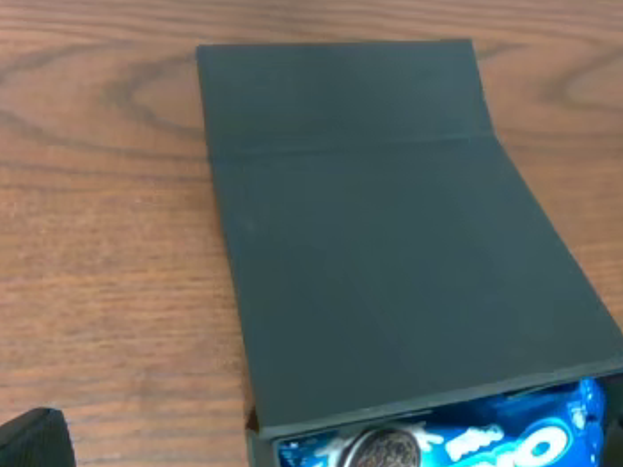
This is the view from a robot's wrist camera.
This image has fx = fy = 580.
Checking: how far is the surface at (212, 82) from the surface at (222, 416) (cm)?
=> 20.6 cm
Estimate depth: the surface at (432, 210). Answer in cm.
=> 34.6 cm
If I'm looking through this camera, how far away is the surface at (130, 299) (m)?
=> 0.332 m
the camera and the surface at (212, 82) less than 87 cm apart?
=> yes
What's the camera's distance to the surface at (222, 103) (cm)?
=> 36.9 cm
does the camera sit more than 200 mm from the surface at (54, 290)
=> yes
